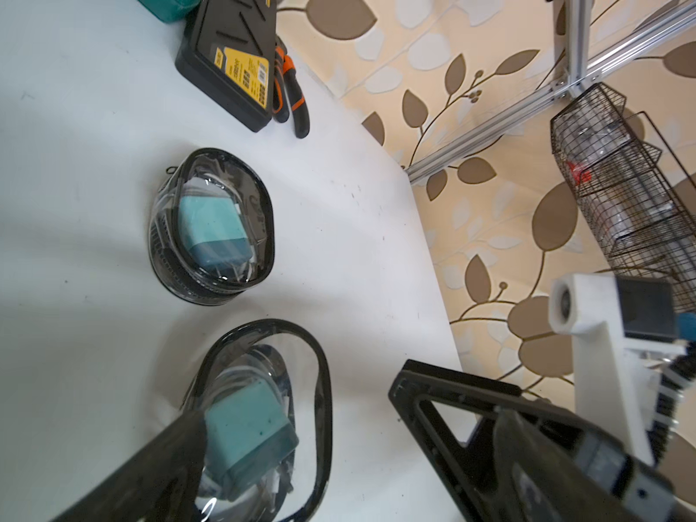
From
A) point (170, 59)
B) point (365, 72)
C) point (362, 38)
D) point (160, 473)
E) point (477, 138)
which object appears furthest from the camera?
point (477, 138)

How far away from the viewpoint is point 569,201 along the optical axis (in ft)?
2.017

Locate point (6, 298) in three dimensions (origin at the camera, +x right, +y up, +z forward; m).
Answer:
(-0.149, -0.015, 0.129)

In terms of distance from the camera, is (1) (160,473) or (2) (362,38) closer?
(1) (160,473)

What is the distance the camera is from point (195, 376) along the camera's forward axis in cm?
18.0

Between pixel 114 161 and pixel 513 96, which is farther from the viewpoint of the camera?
pixel 513 96

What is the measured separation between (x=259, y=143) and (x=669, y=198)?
67.5 cm

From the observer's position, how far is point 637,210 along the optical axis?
50.3 cm

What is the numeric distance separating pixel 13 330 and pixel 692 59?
980mm

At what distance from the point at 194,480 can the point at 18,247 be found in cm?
13.6

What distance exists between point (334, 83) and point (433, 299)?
0.447 meters

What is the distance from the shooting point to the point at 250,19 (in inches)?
13.15

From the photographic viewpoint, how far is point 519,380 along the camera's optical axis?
602mm

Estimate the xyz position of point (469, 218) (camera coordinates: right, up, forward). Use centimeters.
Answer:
(31.0, 10.1, 73.6)

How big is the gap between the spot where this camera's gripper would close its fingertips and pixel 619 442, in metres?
0.125

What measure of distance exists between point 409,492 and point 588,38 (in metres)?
0.785

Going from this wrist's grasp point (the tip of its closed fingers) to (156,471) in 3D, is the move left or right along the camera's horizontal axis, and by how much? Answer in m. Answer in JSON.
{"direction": "left", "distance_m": 0.048}

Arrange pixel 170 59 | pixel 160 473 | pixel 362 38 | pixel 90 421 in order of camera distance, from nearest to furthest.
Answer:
1. pixel 160 473
2. pixel 90 421
3. pixel 170 59
4. pixel 362 38

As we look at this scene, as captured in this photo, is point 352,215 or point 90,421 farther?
point 352,215

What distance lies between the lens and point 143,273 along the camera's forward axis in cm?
17.7

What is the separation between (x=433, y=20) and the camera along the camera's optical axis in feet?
1.629

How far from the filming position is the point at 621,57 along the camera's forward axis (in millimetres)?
594

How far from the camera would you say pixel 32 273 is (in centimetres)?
13.8

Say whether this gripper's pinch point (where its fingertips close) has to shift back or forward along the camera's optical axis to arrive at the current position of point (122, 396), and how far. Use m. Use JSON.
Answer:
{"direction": "forward", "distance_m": 0.054}

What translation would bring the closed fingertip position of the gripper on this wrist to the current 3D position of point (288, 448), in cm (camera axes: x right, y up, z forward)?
(-3.4, -4.8, 6.8)

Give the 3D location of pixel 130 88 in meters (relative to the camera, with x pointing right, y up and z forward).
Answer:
(-0.156, 0.116, 0.211)

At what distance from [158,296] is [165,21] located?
0.234m
